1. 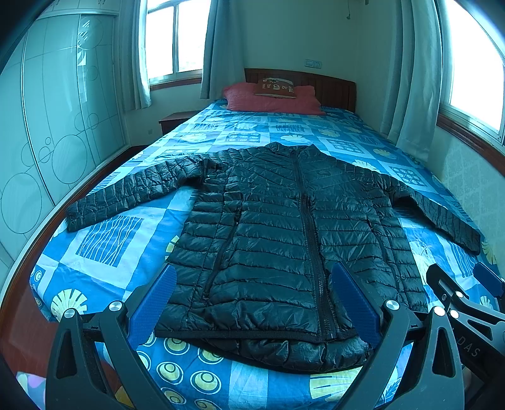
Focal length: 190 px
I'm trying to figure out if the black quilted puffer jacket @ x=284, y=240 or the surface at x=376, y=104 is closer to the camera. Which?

black quilted puffer jacket @ x=284, y=240

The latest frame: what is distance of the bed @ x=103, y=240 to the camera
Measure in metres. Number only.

0.347

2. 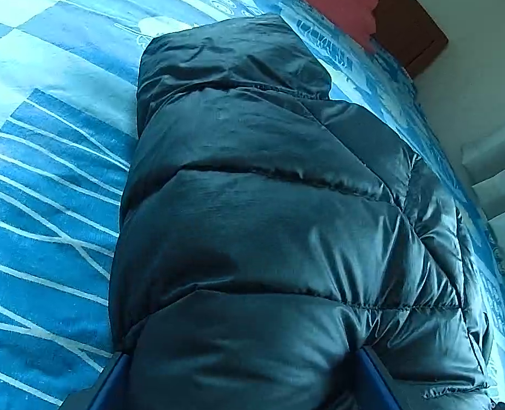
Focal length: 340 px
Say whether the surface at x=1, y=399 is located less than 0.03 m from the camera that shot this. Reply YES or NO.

NO

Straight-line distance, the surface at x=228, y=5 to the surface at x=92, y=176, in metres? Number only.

0.422

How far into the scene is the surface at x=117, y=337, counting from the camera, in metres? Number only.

0.102

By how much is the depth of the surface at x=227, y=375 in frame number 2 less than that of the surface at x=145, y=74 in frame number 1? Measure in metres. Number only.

1.478

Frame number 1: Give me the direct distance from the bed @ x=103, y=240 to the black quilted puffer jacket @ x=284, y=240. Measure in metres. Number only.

0.407

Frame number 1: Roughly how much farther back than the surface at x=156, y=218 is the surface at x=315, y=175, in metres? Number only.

0.162

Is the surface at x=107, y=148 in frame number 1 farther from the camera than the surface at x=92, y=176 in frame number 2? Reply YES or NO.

YES

